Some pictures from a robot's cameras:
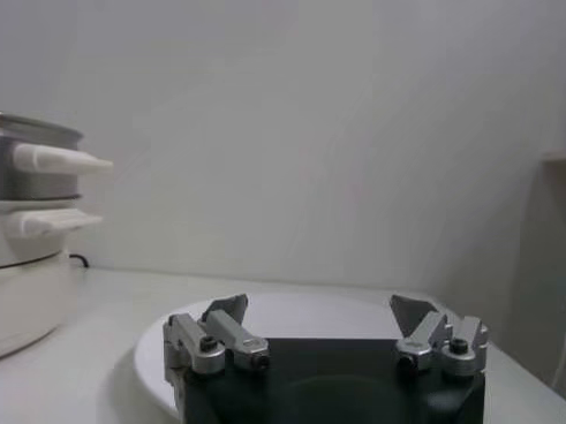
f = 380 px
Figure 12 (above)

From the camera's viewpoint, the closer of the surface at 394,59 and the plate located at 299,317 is the plate located at 299,317.
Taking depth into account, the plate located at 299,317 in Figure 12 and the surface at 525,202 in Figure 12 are 51 cm apart.
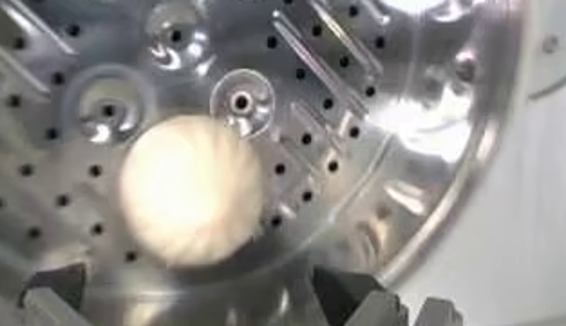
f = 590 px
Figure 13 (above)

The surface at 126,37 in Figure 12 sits 68 cm from the camera.
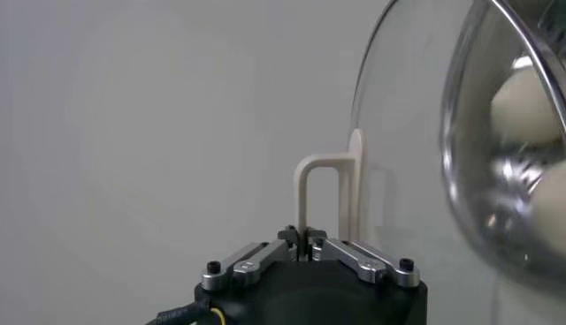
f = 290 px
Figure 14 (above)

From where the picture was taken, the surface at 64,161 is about 58 cm away.
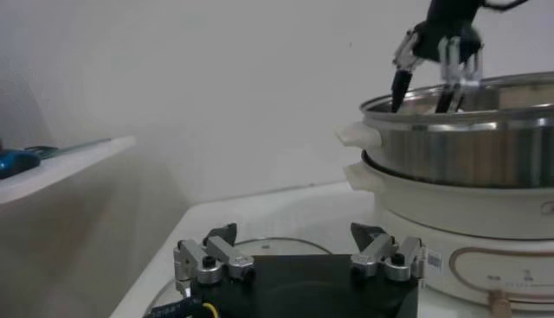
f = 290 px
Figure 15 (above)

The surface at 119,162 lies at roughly 72 cm from the camera.
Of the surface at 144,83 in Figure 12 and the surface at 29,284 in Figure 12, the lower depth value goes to the surface at 29,284 in Figure 12.
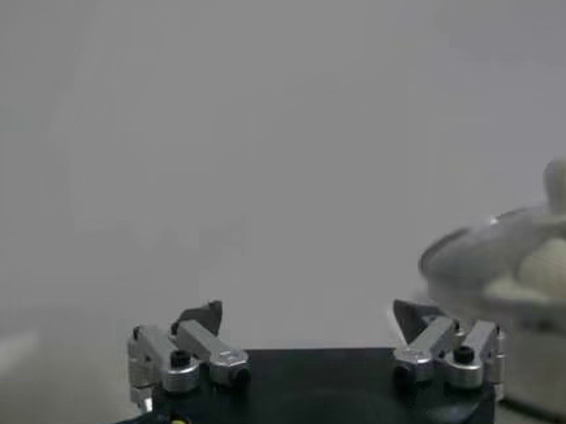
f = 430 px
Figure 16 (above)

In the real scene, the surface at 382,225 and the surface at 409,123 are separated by 15 cm, point to point.
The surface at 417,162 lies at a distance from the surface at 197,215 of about 33 cm.
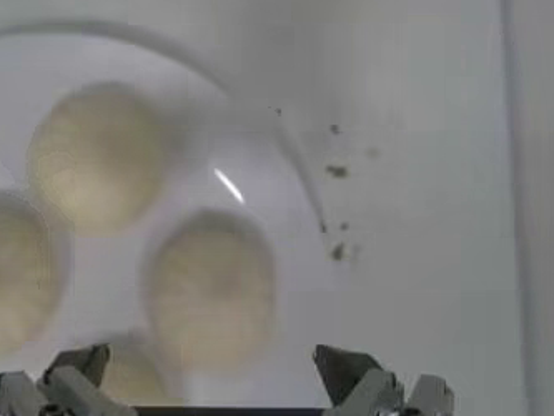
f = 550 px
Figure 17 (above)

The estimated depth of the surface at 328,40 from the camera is 39 cm.
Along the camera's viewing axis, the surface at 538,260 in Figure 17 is 43 cm out.
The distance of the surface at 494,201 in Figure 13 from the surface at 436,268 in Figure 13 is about 9 cm.
